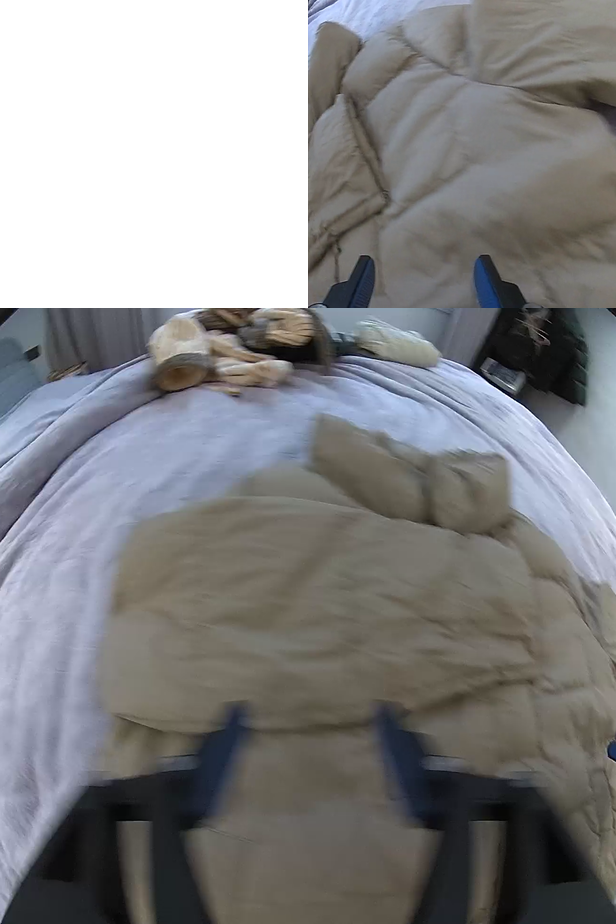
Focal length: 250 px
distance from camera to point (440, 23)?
Looks like 228 millimetres.
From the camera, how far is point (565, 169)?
Depth: 130 millimetres.
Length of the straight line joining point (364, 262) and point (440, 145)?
Close to 100 millimetres.
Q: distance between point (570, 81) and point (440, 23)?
About 148 millimetres, straight-line.
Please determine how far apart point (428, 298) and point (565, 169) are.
115 millimetres or so.
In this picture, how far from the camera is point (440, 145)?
Its depth is about 178 millimetres.
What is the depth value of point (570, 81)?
Roughly 139 millimetres.
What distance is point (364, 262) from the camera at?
That's 97 millimetres.
